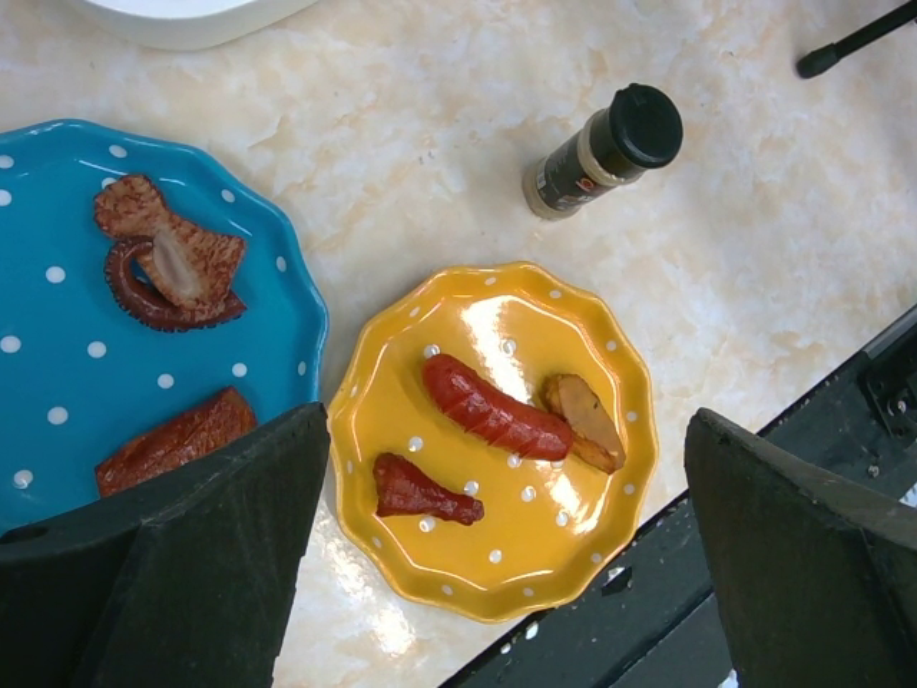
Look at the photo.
To get the blue dotted plate near column 32, row 379 over to the red sausage near column 526, row 430, would it have to go right or left in the image?
Answer:
right
To drag the yellow plate near column 513, row 321 across to the red sausage near column 526, row 430, does it go up or down in the image?
Answer:
down
Reply with right or left: which side of the yellow plate near column 513, row 321 is the blue dotted plate near column 32, row 379 on in the image?
Answer:
left
